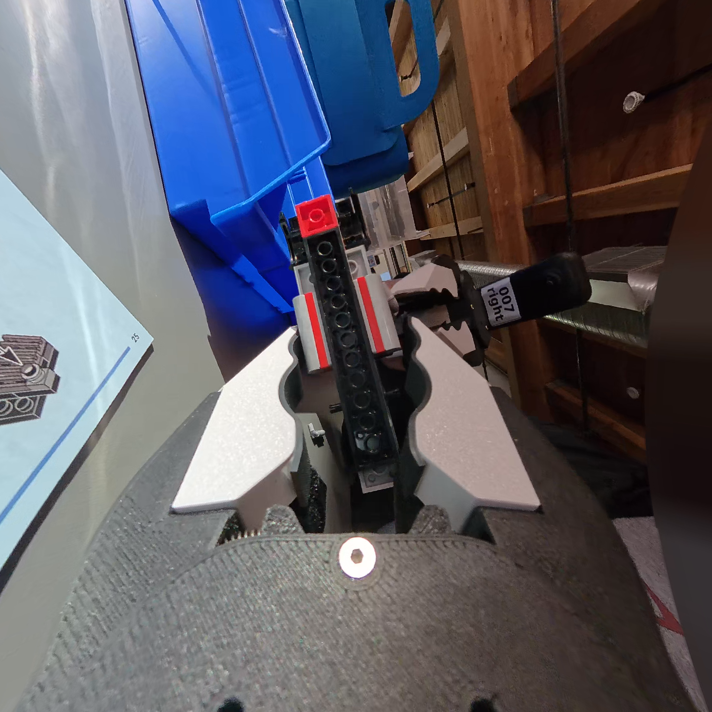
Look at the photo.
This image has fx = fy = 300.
The camera sees the spot at pixel (484,87) at a depth of 3.13 meters.
The camera is separated from the spot at pixel (105,204) by 0.13 meters.
From the lens, the spot at pixel (454,529) is about 0.07 meters away.
